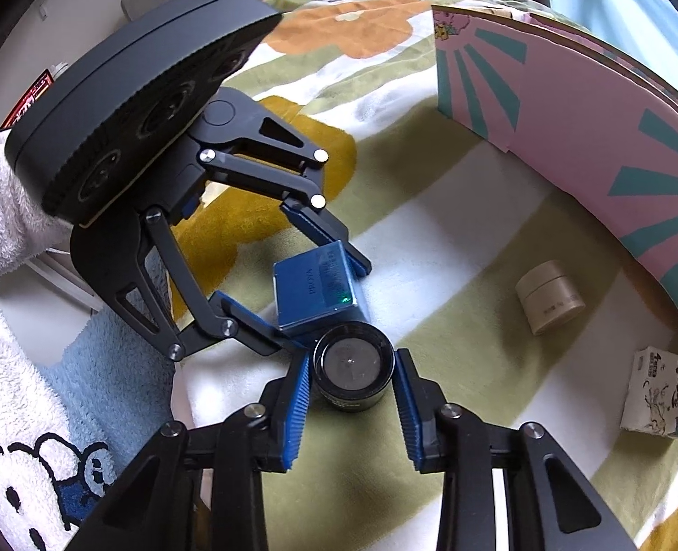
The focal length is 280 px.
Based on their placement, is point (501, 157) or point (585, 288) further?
point (501, 157)

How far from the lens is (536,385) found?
102 mm

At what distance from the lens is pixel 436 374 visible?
0.119 meters

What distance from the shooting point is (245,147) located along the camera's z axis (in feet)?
0.413

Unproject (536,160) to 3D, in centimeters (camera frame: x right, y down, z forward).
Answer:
(12.6, -7.6, 13.8)

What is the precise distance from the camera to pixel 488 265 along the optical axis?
0.139 metres

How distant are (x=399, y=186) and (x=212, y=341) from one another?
5.74 inches

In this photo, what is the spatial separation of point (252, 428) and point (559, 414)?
133 millimetres

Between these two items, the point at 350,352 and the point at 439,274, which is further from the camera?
the point at 439,274

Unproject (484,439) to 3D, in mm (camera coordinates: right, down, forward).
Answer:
(39, 43, 58)

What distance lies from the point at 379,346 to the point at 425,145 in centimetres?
15.6

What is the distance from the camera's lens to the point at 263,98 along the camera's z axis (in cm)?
29.4

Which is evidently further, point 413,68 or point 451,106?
point 413,68

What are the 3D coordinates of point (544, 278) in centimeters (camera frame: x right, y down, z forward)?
(9.5, 0.0, 10.6)

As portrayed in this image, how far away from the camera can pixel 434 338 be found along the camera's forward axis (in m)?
0.128

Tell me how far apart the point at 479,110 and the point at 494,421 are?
0.196 m

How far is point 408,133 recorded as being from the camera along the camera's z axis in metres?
0.198

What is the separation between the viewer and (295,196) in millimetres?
132

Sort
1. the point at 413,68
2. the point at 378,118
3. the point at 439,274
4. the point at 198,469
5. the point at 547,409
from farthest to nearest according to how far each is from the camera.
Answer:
the point at 413,68
the point at 378,118
the point at 439,274
the point at 547,409
the point at 198,469

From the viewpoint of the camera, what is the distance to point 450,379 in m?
0.116

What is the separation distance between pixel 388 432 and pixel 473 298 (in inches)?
3.10

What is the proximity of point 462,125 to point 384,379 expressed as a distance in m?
0.196

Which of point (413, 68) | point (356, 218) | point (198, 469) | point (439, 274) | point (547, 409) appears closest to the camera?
point (198, 469)
